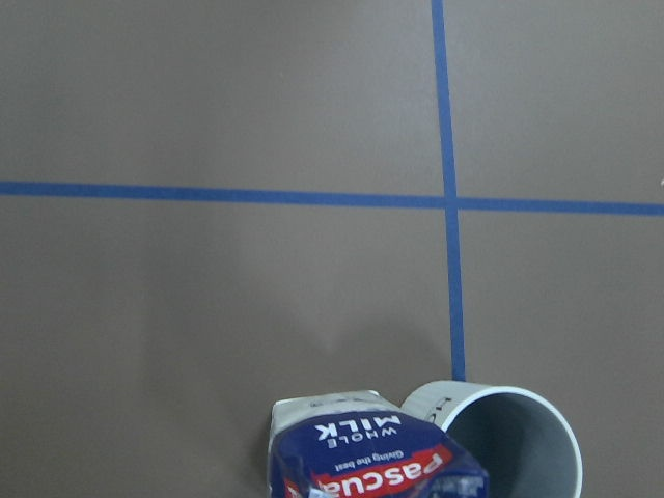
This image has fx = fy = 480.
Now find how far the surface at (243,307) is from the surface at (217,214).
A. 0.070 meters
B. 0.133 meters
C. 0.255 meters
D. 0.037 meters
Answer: A
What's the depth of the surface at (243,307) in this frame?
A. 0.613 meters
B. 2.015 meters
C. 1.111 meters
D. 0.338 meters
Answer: D
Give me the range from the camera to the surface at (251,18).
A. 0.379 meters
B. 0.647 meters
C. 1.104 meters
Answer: A
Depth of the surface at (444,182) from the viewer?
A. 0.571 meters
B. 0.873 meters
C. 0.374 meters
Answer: C
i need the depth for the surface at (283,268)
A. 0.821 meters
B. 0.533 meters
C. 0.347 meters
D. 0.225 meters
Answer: C
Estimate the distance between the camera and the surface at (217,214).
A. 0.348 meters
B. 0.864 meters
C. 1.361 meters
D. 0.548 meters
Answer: A
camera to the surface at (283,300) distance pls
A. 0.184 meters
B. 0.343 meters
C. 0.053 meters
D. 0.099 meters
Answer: B
